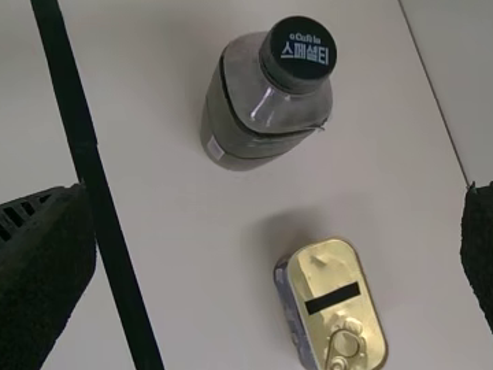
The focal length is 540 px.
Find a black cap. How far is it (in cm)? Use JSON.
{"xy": [299, 54], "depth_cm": 28.8}
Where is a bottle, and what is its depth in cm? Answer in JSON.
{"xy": [269, 95], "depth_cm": 30.7}
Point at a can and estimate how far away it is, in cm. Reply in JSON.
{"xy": [333, 321], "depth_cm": 38.2}
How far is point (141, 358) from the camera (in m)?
0.373
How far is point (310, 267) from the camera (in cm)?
38.4
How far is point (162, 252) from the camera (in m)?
0.395
